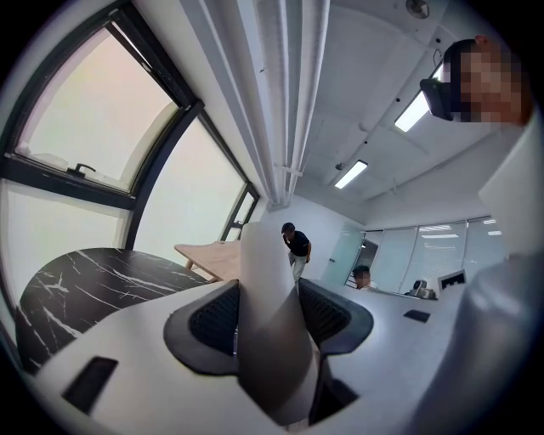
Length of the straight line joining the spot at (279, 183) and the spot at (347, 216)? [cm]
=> Approximately 277.7 centimetres.
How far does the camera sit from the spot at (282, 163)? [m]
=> Approximately 1.678 metres.
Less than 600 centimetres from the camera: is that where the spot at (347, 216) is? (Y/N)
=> Y.
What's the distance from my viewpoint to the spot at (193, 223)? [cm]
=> Approximately 143.5 centimetres.
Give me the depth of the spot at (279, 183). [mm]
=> Approximately 2596 millimetres.
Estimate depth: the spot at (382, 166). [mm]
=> Approximately 2319 millimetres.
